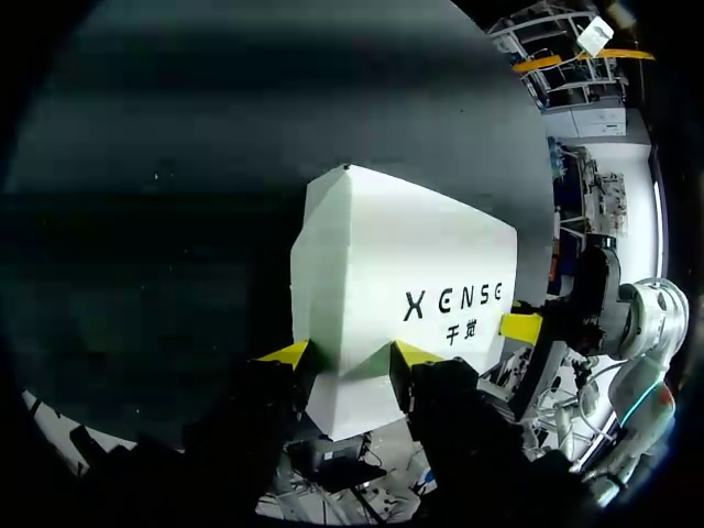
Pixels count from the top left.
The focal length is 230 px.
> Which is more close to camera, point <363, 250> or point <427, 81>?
point <363, 250>
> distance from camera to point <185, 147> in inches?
3.5 inches
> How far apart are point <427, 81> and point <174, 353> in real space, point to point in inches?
11.6 inches
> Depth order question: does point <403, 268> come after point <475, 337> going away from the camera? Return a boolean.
false
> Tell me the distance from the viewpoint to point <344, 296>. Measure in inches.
3.6 inches
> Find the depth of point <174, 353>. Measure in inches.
3.7 inches
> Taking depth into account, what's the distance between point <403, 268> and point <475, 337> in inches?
4.3 inches
